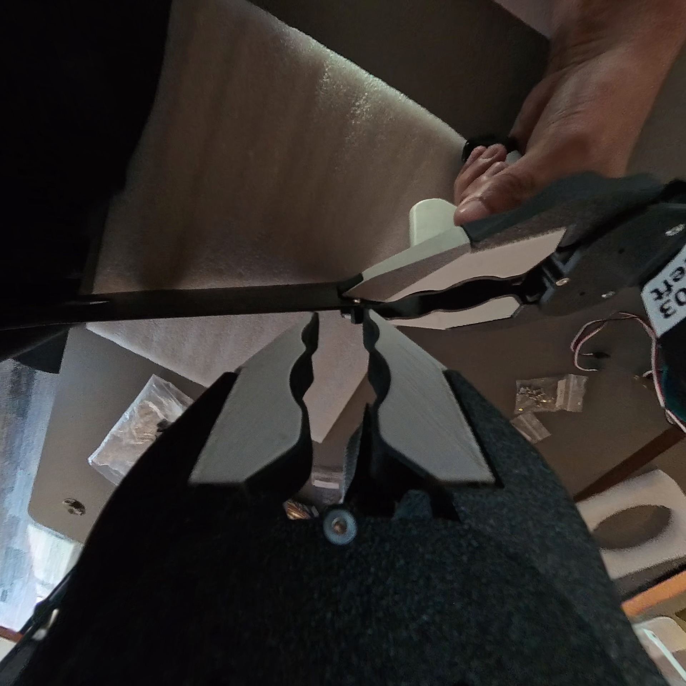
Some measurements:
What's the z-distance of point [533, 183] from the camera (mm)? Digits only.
138

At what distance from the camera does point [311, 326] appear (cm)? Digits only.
12.0

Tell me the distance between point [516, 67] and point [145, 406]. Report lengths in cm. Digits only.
45.9

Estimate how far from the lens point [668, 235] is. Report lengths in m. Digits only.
0.129

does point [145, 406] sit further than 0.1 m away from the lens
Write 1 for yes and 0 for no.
1

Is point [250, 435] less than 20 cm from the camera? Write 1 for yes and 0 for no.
1

